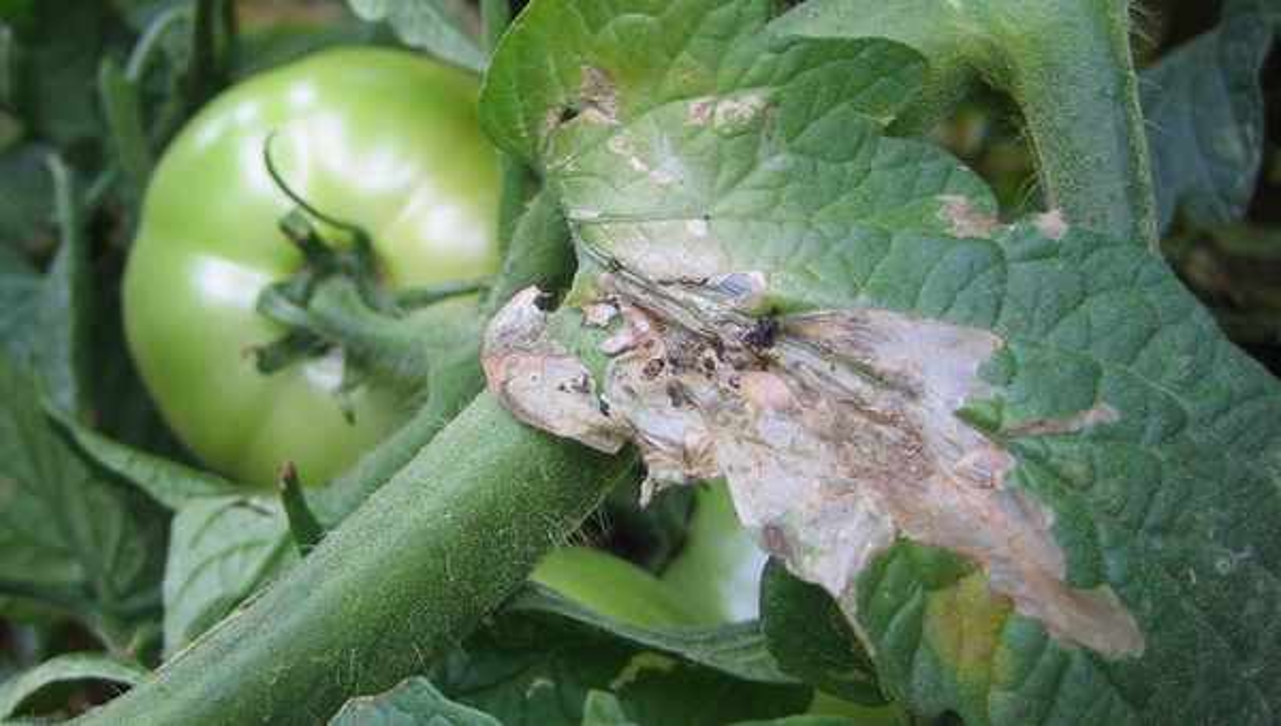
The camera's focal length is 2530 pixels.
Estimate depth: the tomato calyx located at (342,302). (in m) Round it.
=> 0.36 metres
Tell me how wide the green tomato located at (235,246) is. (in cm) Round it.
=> 7 centimetres
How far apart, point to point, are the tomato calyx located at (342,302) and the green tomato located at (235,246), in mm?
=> 23 millimetres
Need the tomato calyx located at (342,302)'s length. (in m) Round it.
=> 0.04 metres
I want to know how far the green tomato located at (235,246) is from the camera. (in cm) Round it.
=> 37 centimetres
